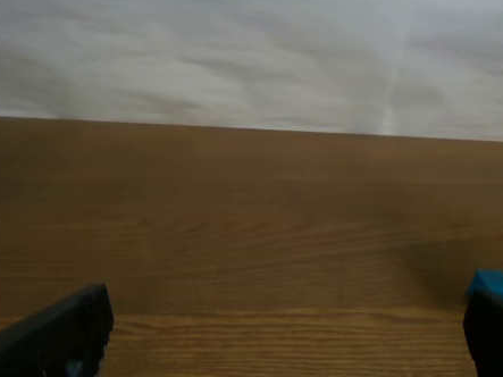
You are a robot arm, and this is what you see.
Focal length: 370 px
**Question:** Where is the small blue cube left-right relative to the gripper fingers, and how far?
**Answer:** right 176 mm

**Question:** Tell me the along-axis distance from the gripper's tips to the small blue cube.
**Answer:** ~192 mm

